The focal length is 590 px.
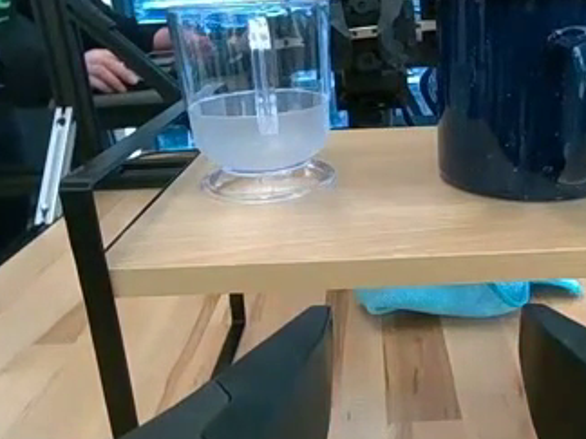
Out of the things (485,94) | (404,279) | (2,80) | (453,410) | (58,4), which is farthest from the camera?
(2,80)

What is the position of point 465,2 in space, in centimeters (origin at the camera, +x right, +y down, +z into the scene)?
(6.8, -8.6, 22.4)

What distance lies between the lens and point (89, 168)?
222 millimetres

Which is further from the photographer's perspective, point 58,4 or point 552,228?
point 58,4

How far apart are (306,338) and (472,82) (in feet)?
0.584

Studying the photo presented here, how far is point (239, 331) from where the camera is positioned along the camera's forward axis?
44.9cm

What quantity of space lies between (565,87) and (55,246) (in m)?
0.556

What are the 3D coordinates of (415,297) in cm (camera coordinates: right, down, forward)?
(9.3, 5.9, 43.2)

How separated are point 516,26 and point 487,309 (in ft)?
0.852

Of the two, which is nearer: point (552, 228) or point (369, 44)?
point (552, 228)

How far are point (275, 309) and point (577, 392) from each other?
0.401 meters

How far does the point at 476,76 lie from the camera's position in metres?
0.231

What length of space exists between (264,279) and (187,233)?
0.048m

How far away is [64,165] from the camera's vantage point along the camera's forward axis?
2.466ft

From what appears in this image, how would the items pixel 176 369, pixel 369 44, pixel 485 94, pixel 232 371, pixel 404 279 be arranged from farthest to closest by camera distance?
pixel 369 44 > pixel 176 369 > pixel 485 94 > pixel 404 279 > pixel 232 371

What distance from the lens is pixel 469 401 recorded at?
34.7cm

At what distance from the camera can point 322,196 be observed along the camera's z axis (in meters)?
0.274

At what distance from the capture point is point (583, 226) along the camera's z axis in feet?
0.701

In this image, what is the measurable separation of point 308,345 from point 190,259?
0.462 feet

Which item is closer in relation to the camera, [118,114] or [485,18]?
[485,18]

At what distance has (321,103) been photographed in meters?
0.276

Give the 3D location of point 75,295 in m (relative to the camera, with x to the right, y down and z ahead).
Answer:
(-0.183, 0.065, 0.529)

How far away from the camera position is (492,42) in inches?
8.69
